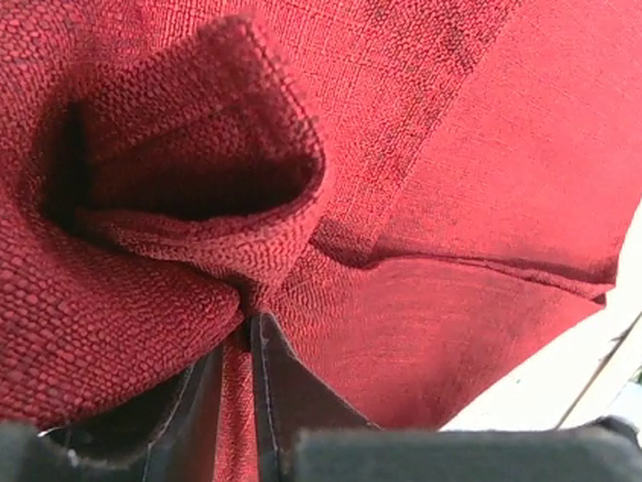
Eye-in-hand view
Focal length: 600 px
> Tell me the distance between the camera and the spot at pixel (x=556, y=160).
roughly 21.6 centimeters
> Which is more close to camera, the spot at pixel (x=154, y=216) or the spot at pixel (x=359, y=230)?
the spot at pixel (x=154, y=216)
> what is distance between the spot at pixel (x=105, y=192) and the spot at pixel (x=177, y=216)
roughly 1.4 centimeters
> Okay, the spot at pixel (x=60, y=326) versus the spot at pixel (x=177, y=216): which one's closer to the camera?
the spot at pixel (x=60, y=326)
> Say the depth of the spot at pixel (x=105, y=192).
roughly 10.4 centimeters
